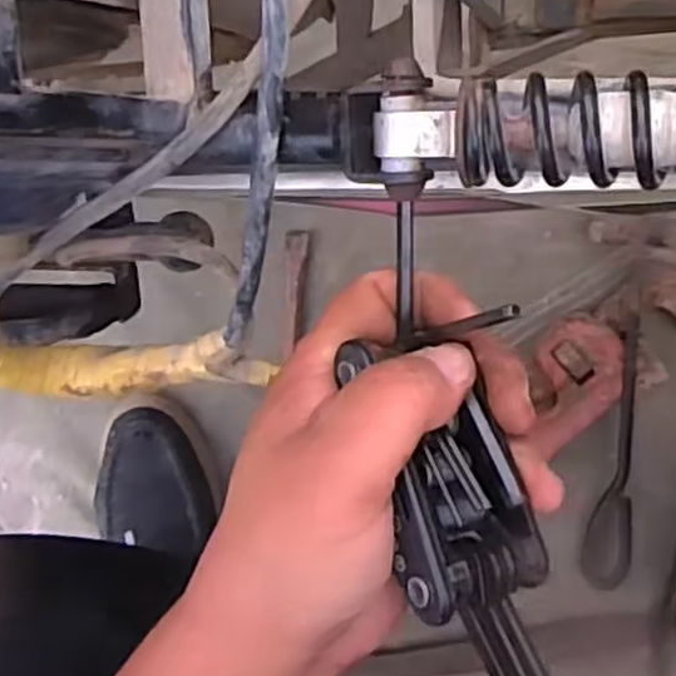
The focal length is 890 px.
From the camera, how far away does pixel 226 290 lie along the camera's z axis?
2.326ft

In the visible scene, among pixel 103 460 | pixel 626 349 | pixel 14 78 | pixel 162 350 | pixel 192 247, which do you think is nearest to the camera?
pixel 14 78

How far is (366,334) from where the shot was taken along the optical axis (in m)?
0.294

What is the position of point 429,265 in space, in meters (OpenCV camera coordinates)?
(0.076, -0.061, 0.734)

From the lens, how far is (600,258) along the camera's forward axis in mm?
678

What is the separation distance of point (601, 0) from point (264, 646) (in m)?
0.327

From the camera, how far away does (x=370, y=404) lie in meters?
0.253

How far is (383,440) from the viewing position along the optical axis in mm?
248

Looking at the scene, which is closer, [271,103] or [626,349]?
[271,103]

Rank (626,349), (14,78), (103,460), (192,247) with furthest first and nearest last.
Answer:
(103,460)
(626,349)
(192,247)
(14,78)

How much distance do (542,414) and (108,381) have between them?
41.9 centimetres

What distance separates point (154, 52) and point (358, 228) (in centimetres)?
42.1

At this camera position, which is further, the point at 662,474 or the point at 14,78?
the point at 662,474

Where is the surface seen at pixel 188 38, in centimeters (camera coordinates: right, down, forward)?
(-5.1, -10.3, 30.1)

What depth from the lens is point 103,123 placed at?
0.264 m

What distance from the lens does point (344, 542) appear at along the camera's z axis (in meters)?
0.250

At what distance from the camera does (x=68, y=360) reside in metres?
0.381

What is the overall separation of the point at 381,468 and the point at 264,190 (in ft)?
0.331

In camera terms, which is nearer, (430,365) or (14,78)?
(14,78)

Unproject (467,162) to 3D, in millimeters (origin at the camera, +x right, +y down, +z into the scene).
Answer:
(39, -53, 263)

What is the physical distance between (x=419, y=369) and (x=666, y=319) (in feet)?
1.586

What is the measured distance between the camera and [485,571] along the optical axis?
10.52 inches

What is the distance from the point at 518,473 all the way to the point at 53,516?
24.09 inches
